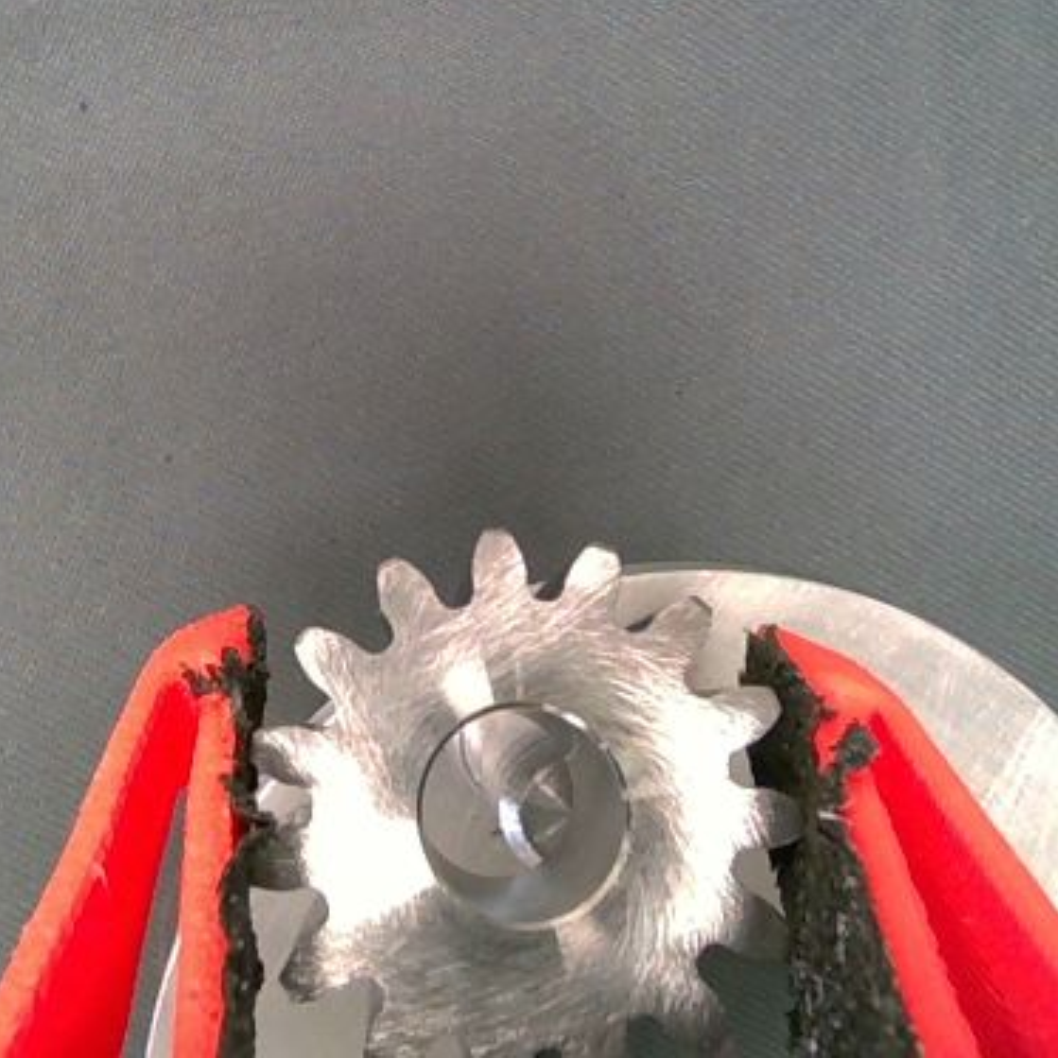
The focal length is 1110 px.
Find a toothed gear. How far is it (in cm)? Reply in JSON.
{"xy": [560, 985], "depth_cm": 7.6}
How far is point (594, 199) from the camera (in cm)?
14.3
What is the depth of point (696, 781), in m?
0.079
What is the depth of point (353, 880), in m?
0.078
